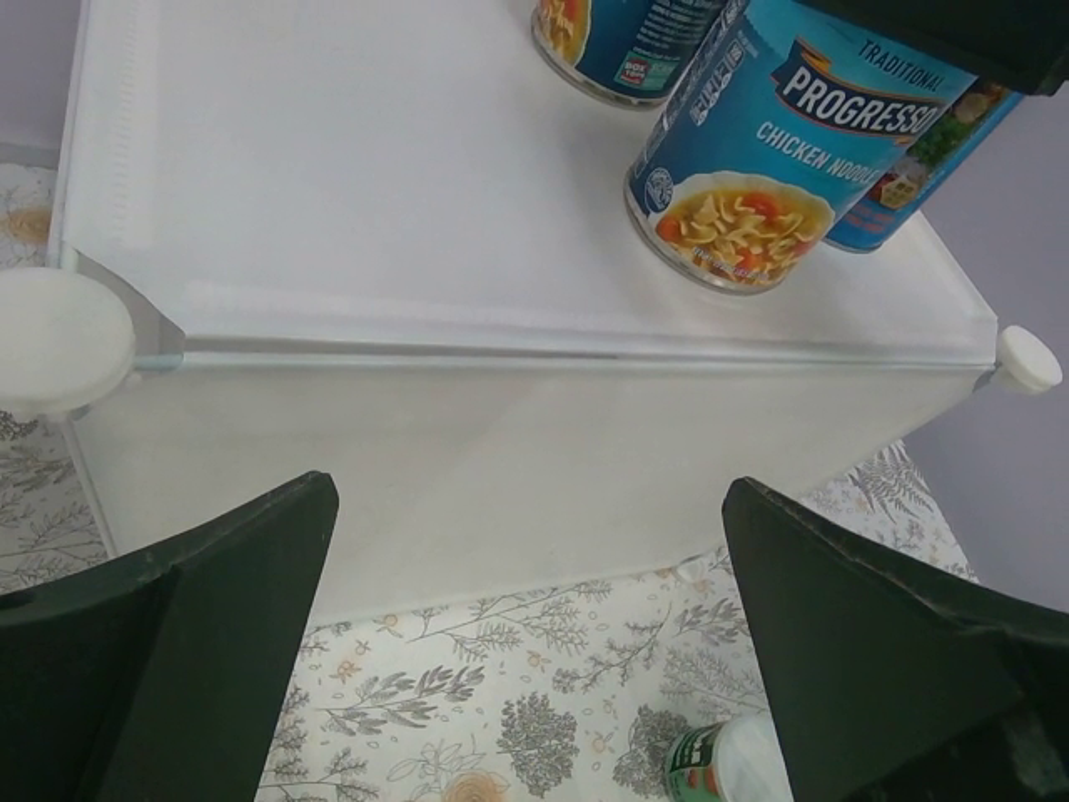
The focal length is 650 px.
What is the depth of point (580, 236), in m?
0.252
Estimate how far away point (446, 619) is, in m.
0.461
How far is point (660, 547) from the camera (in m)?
0.480
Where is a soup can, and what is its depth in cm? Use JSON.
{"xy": [795, 107], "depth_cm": 20.8}
